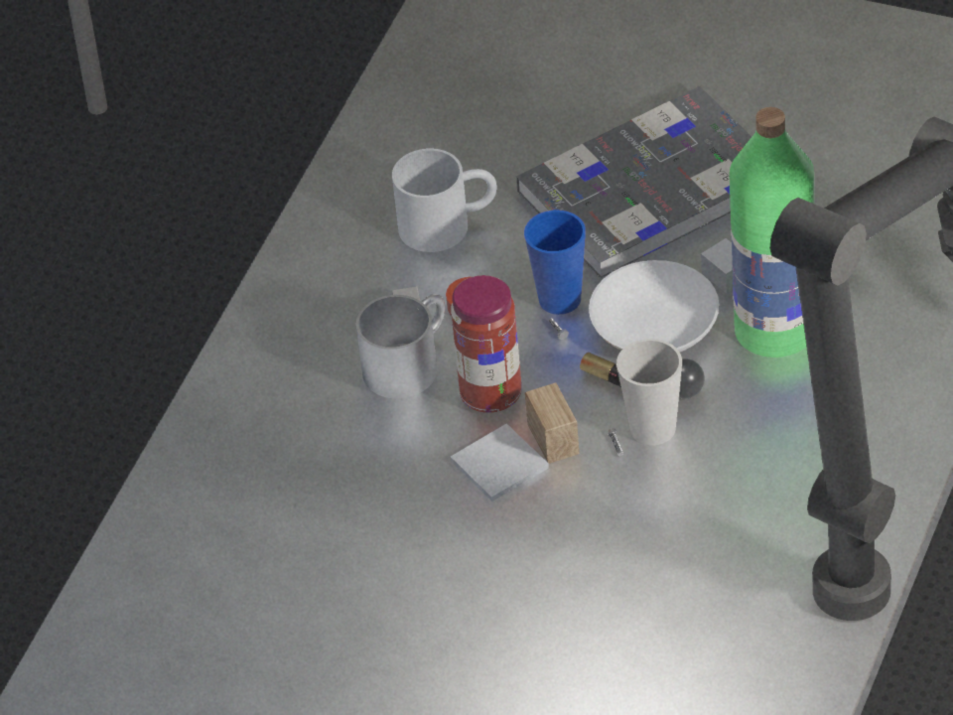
(1) Could you estimate how far the bottle at pixel (x=752, y=221) is from the camera?
Solution: roughly 4.21 m
(2) What's the length of the vector from the jar at pixel (x=485, y=344) to the bottle at pixel (x=752, y=221)?
Solution: roughly 0.31 m
(3) What's the range from the camera to the jar at pixel (x=485, y=344)?
Solution: roughly 4.23 m
